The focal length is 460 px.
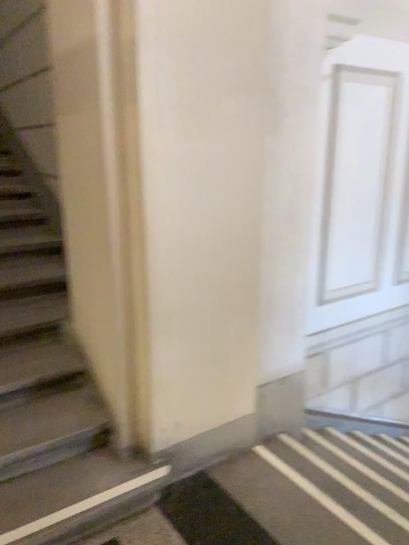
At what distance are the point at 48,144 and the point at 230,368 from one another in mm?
1995

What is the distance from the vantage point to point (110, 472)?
188 centimetres

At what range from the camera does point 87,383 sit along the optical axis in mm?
2234

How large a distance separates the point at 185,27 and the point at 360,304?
7.72 ft

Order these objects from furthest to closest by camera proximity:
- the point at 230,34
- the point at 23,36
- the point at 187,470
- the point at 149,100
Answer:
1. the point at 23,36
2. the point at 187,470
3. the point at 230,34
4. the point at 149,100

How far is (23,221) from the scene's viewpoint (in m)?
3.16

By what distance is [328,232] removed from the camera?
294 cm

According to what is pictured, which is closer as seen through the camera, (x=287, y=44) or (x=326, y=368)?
(x=287, y=44)

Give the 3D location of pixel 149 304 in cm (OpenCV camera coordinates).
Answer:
(-22, 13, 176)

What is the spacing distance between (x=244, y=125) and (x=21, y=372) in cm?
149

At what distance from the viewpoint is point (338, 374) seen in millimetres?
3365

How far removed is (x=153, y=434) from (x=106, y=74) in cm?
141

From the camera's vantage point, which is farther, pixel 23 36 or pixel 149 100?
pixel 23 36

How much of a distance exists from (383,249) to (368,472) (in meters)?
1.56

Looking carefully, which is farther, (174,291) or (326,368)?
(326,368)

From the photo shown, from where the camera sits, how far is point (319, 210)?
2.83m

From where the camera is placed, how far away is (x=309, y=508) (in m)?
1.85

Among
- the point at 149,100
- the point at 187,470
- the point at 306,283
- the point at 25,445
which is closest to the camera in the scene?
the point at 149,100

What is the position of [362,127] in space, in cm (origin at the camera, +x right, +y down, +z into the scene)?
(100, -92, 292)

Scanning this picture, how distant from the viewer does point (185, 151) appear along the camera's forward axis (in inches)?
67.3

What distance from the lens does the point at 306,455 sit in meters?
2.44

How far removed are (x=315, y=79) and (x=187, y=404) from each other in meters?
1.65

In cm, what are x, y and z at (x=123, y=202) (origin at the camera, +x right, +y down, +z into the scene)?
(-30, -25, 167)
